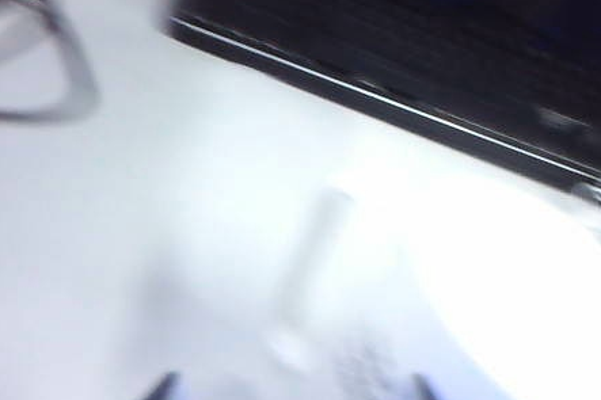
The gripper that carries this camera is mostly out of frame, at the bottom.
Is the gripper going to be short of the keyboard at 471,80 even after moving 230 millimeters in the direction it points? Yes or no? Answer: Yes
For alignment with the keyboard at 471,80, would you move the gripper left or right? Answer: Right.
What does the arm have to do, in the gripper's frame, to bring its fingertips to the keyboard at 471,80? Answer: Right by 94 millimeters, down by 109 millimeters, forward by 366 millimeters.
